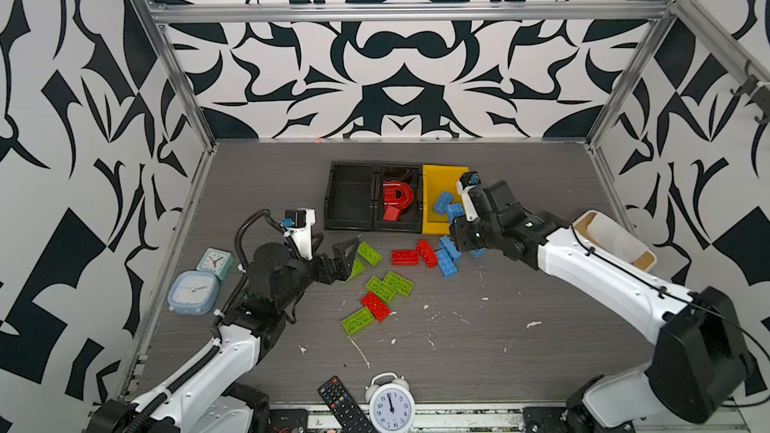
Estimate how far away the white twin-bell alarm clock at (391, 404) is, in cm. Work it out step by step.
True size: about 8.8 cm
Edge pixels: (368, 410), (414, 398)
Size in pixels = sqrt((414 - 368)^2 + (410 - 398)^2) = 48 px
Focal length: about 410 px
Depth = focal length * true size / size in pixels = 410 * 8.8 / 48 = 75.2 cm
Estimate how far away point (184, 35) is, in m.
1.017
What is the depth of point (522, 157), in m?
1.271
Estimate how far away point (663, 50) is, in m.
1.016
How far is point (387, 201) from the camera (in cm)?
108.3
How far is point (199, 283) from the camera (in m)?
0.915
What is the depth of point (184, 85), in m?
1.105
